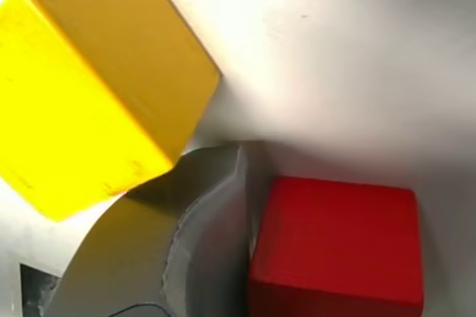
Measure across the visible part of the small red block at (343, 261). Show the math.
Physical size ≈ 3.8 cm
Edges: (253, 257), (420, 266)
Size in the image = √((420 - 253)² + (266 - 257)²) = 167 px
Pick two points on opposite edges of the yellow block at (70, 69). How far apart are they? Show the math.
Physical size ≈ 4.0 cm
Edges: (5, 0), (165, 170)
Size in the image = √((165 - 5)² + (170 - 0)²) = 233 px
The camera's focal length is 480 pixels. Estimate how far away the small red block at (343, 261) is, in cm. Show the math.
Depth = focal length × physical size / size in the image = 480 × 3.8 / 167 = 10.9 cm
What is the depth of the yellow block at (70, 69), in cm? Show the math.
Depth = focal length × physical size / size in the image = 480 × 4.0 / 233 = 8.2 cm
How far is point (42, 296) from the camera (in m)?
0.216
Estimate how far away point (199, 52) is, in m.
0.116
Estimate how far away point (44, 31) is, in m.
0.081
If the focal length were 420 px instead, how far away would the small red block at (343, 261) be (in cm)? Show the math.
Depth = focal length × physical size / size in the image = 420 × 3.8 / 167 = 9.6 cm
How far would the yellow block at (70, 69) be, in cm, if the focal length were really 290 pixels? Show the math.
Depth = focal length × physical size / size in the image = 290 × 4.0 / 233 = 5.0 cm
